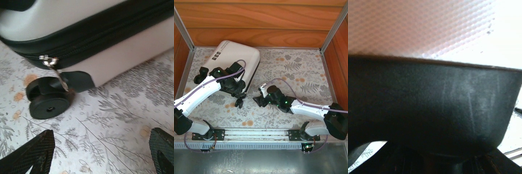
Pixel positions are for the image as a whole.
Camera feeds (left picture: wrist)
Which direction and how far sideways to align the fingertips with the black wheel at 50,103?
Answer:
left: 71 mm
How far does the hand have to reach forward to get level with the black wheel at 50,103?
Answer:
96 mm
